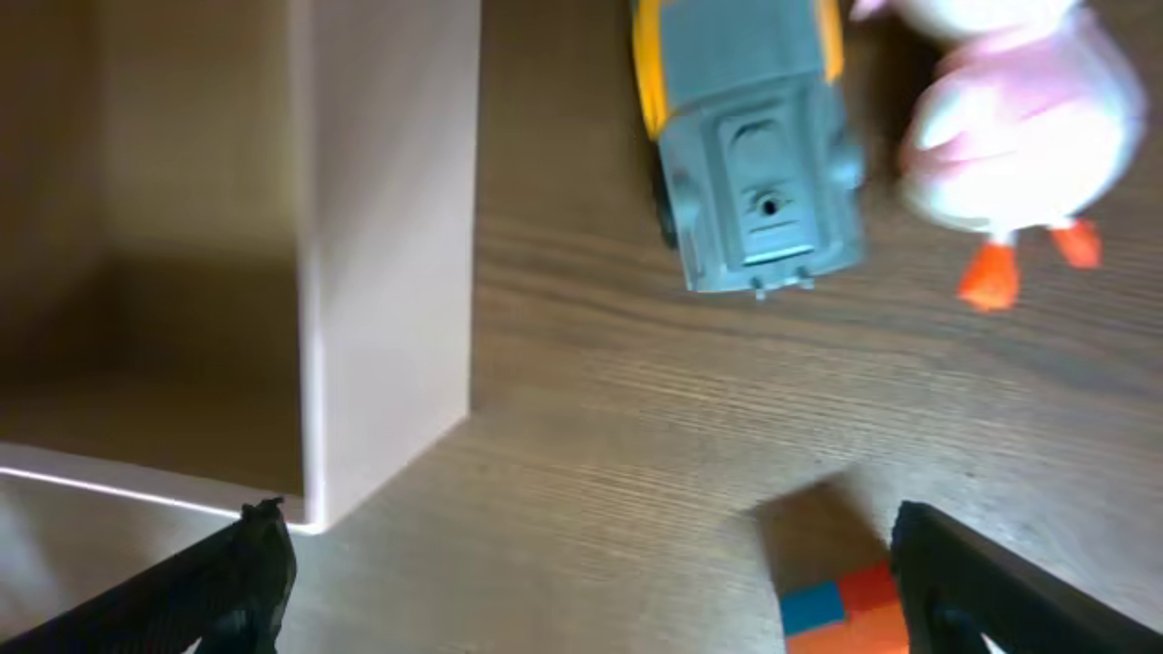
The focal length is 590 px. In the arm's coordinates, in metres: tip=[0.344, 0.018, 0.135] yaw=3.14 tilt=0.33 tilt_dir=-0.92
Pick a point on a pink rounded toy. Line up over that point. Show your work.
Pink rounded toy: pixel (1027, 124)
Spot straight below the gripper: (653, 352)
Gap right in the picture ≈ 0.102 m
Gap up in the picture ≈ 0.077 m
Picture right, in the arm's axes = (cos(yaw), sin(yaw)) = (cos(3.14), sin(3.14)) = (-1.000, 0.002)
Picture up, in the arm's axes = (-sin(yaw), cos(yaw)) = (-0.002, -1.000)
Move = gap right × picture right + gap up × picture up = 0.102 × (-1.000, 0.002) + 0.077 × (-0.002, -1.000) = (-0.102, -0.077) m
Goal = tip + move = (0.344, 0.018) + (-0.102, -0.077) = (0.242, -0.059) m
Length of the move = √((-0.102)² + (-0.077)²) = 0.128 m
Lined up before moving (within 0.02 m)? 0.128 ≥ 0.02, so no
